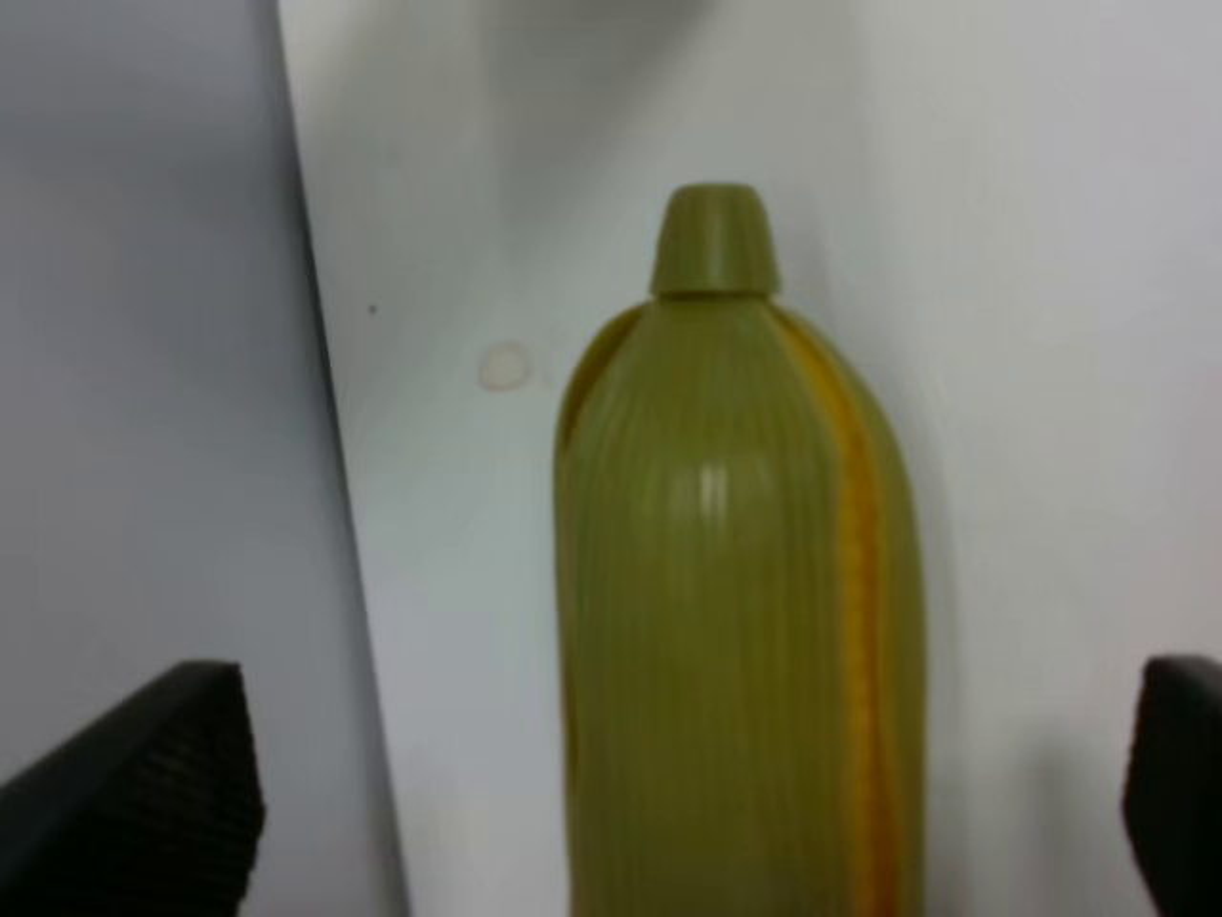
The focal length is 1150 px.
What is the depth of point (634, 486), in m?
0.137
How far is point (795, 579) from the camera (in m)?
0.134
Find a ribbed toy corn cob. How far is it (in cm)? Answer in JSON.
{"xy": [736, 633], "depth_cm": 13.4}
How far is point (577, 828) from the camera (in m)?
0.150
